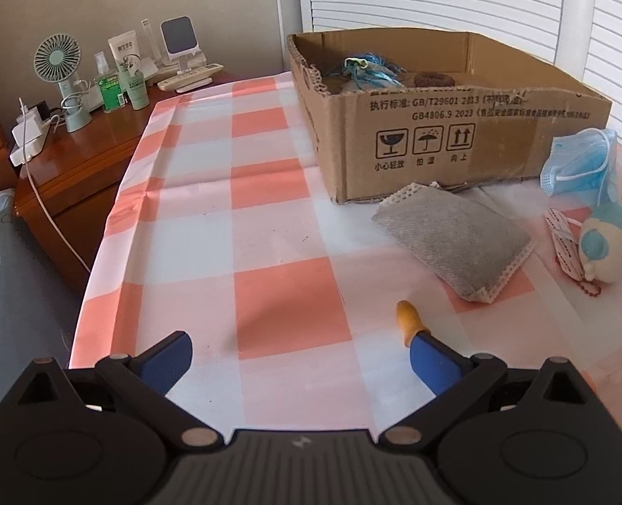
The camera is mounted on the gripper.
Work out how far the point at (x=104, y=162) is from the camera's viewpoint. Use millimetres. 448 mm
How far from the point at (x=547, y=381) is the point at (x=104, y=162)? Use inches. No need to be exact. 22 in
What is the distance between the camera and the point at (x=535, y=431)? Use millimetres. 51 mm
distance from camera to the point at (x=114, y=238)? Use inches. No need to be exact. 9 in
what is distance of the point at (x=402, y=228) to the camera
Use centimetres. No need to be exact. 20 cm
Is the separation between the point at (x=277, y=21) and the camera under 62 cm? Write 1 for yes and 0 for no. 0
